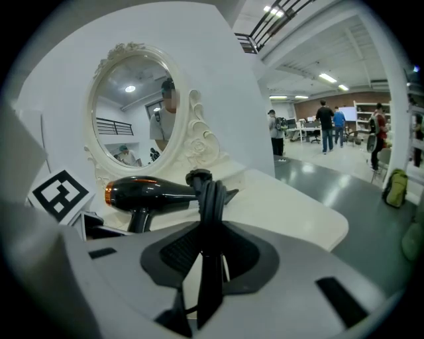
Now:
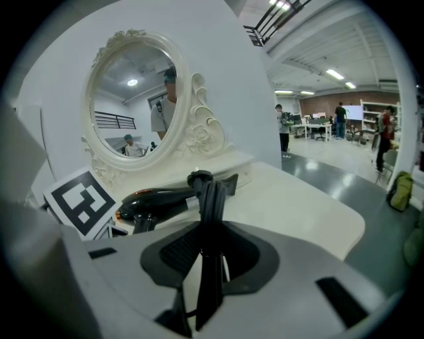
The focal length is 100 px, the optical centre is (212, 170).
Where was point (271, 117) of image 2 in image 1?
[264, 127]
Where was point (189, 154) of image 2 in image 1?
[187, 164]
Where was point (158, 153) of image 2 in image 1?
[159, 163]
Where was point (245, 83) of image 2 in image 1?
[239, 96]
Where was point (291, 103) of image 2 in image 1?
[285, 108]
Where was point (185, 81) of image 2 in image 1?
[183, 96]
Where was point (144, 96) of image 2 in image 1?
[142, 103]
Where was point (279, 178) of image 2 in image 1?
[271, 185]
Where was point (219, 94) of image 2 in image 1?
[215, 108]
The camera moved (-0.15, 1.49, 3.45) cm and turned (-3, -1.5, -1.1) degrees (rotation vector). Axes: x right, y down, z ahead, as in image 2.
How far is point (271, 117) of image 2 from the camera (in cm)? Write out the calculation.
Match in image 1: (264, 127)
Lens distortion: too large to triangulate
Depth by eye ≈ 41.4 cm
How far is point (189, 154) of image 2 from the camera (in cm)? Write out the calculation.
Match in image 1: (187, 164)
Lens distortion: small
Corrected for the turn = (187, 164) rotated by (3, 1.5, 1.1) degrees = (190, 158)
Parallax in y = 158 - 154 = 4 px, too small to triangulate
Depth by eye ≈ 37.2 cm
